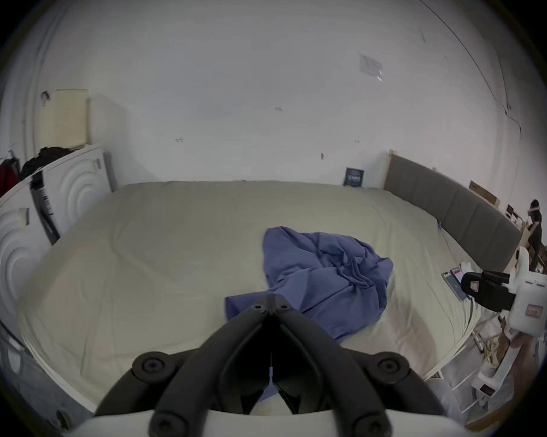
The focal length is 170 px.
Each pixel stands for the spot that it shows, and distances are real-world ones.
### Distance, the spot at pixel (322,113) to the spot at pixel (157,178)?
128.8 centimetres

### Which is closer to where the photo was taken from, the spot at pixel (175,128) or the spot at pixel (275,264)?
the spot at pixel (275,264)

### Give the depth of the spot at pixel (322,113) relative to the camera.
98.4 centimetres

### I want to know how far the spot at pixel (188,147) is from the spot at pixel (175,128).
17.4 centimetres

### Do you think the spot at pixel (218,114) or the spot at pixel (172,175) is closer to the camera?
the spot at pixel (218,114)

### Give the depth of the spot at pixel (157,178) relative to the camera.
108.4 centimetres

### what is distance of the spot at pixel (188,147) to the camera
101.2 centimetres

